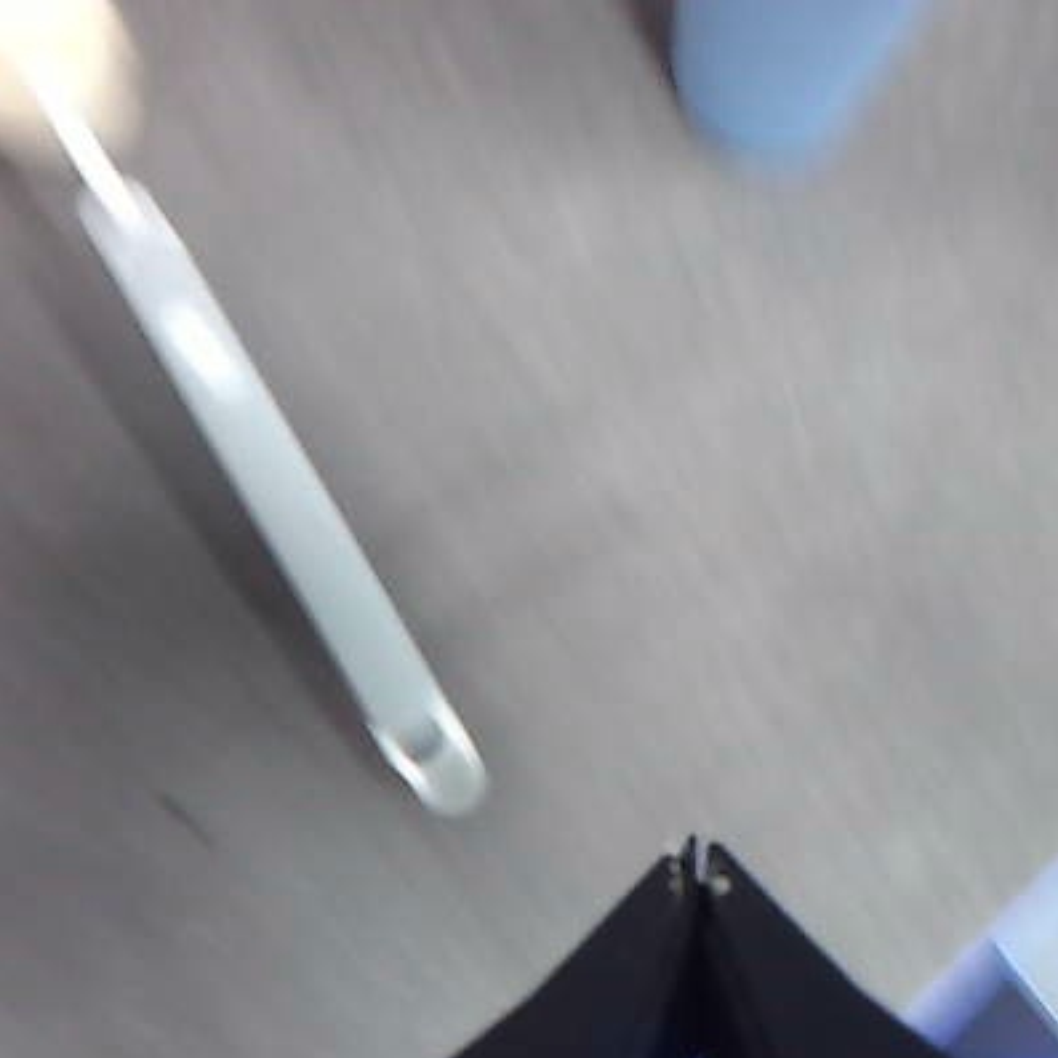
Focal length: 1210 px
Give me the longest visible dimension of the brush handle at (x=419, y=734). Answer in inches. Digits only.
6.9
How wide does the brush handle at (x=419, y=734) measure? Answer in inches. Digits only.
0.7
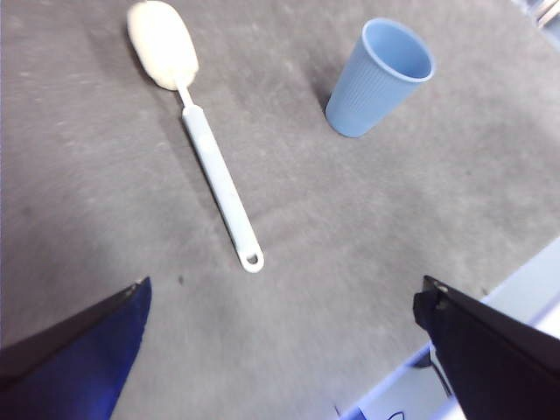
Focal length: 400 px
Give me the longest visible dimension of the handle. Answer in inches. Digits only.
6.7
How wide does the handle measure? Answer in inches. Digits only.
0.8
